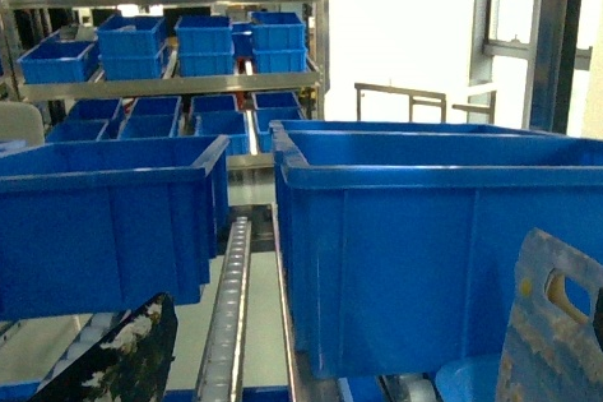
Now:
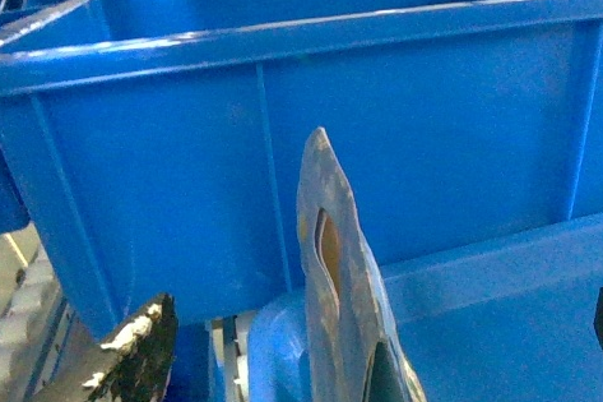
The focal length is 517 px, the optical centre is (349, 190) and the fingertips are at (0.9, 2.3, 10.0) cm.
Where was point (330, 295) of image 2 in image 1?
[565, 318]
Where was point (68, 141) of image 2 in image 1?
[353, 223]
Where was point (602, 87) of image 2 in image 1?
out of view
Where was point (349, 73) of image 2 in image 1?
[530, 203]
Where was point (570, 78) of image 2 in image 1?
out of view
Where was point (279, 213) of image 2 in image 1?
[467, 295]
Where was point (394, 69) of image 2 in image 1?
[558, 204]
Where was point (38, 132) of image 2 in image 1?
[340, 215]
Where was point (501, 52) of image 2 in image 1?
out of view
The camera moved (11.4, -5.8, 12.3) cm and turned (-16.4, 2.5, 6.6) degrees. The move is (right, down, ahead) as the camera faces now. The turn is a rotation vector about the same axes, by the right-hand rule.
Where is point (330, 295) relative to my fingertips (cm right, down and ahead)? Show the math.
Same point in image 1: (565, 318)
Lens distortion: small
Corrected for the turn = (565, 318) rotated by (16.4, -2.5, -6.6) degrees = (539, 144)
Shift in x = 539 − 330 = 209 px
Pixels from centre = 539 − 349 = 190 px
Depth = (focal length × move right − pixels from centre × move ahead) / shift = (517 × 11.4 − 190 × 12.3) / 209 = (5893.8 − 2337) / 209 = 3556.8 / 209 = 17.0 cm
Right of the camera = (x − centre x) × depth / focal length = (330 − 349) × 17.0 / 517 = -0.6 cm
Down from the camera = (y − centre y) × depth / focal length = (295 − 190) × 17.0 / 517 = 3.5 cm
Offset = (right, down, depth) − fingertips = (-0.6, 3.5, 17.0) − (0.9, 2.3, 10.0) = (-1.5, 1.2, 7.0) cm
Would the fingertips close on that exact spot? no
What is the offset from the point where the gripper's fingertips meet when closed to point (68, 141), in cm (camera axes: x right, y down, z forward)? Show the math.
Same point in image 1: (353, 223)
Lens distortion: small
Corrected for the turn = (353, 223) rotated by (16.4, -2.5, -6.6) degrees = (325, 74)
Shift in x = 325 − 68 = 257 px
Pixels from centre = 325 − 349 = -24 px
Depth = (focal length × move right − pixels from centre × move ahead) / shift = (517 × 11.4 − (-24) × 12.3) / 257 = (5893.8 − (-295.2)) / 257 = 6189 / 257 = 24.1 cm
Right of the camera ≈ -13.3 cm
Down from the camera ≈ -2.3 cm
Offset = (right, down, depth) − fingertips = (-13.3, -2.3, 24.1) − (0.9, 2.3, 10.0) = (-14.2, -4.6, 14.1) cm
Would the fingertips close on that exact spot? no
